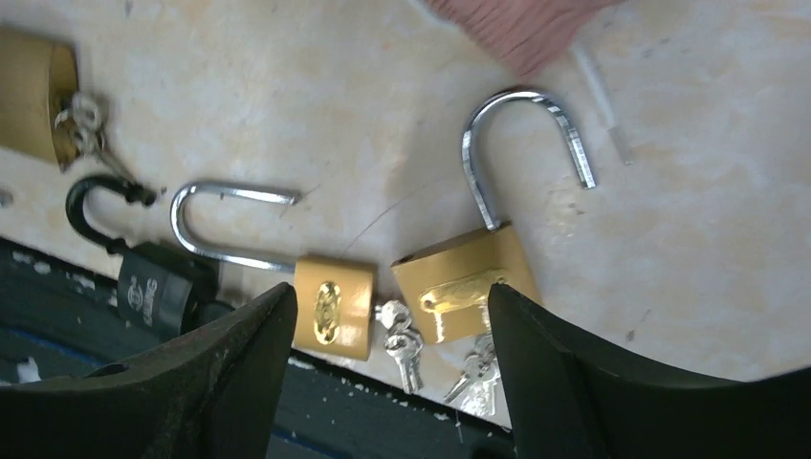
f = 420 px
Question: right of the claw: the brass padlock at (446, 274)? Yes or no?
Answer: yes

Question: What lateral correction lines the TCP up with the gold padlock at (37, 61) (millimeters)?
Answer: To line the gripper up with the gold padlock at (37, 61), it needs to move 187 millimeters left.

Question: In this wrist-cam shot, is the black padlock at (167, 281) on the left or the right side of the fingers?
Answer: In this image, the black padlock at (167, 281) sits on the gripper's left.

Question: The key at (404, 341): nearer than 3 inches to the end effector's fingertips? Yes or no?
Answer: no

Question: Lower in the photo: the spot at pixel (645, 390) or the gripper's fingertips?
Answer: The spot at pixel (645, 390) is lower in the photo.

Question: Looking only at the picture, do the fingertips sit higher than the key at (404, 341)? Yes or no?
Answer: Yes.

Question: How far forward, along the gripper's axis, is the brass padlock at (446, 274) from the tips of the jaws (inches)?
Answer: The axial distance from the jaws to the brass padlock at (446, 274) is 1.5 inches.

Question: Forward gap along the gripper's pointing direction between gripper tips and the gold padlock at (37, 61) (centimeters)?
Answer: The axial distance from the jaws to the gold padlock at (37, 61) is 12.5 centimeters.

